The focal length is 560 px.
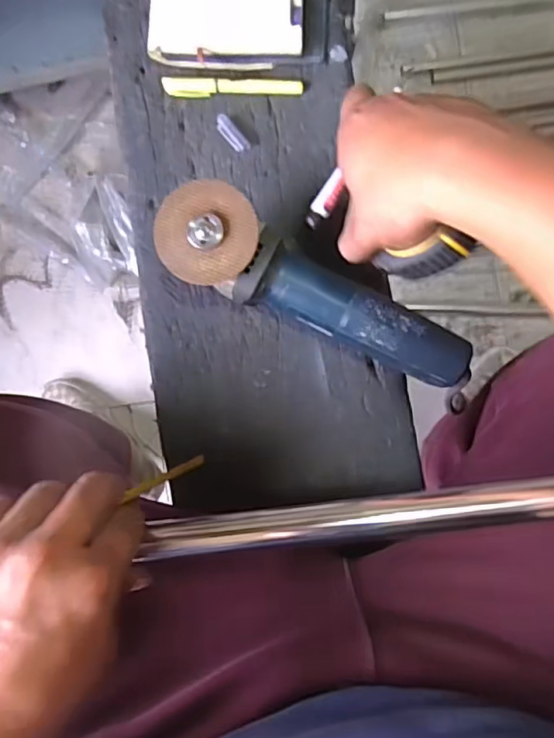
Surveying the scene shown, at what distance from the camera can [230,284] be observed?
1.668ft

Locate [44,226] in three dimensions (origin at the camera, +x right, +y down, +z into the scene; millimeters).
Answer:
(-409, -250, 993)

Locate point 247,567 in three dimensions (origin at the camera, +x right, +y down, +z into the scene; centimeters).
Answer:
(-2.1, 14.1, 39.5)

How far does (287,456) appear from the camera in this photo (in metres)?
0.555

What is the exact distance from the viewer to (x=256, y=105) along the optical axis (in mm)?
585

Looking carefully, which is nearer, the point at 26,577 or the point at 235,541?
the point at 26,577

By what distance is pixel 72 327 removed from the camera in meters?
0.996

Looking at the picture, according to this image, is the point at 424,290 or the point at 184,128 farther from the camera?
the point at 424,290

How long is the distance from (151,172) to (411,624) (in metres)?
0.479

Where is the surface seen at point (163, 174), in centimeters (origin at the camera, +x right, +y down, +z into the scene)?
(-11.6, -19.8, 58.3)

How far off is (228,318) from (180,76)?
0.829 ft

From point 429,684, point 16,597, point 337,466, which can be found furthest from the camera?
point 337,466

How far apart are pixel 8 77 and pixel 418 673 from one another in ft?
3.178

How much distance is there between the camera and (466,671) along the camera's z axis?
1.168 ft

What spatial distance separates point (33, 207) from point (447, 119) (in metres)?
0.871

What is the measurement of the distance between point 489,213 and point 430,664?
280 mm

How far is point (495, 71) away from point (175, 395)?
0.822 meters

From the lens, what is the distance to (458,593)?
371mm

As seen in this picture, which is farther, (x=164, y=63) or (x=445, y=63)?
(x=445, y=63)

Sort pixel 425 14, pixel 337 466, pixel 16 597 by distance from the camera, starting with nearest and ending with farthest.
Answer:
pixel 16 597 < pixel 337 466 < pixel 425 14

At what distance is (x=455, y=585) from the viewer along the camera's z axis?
0.373 metres

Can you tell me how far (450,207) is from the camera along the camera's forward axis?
0.979 ft

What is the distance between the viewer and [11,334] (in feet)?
3.256
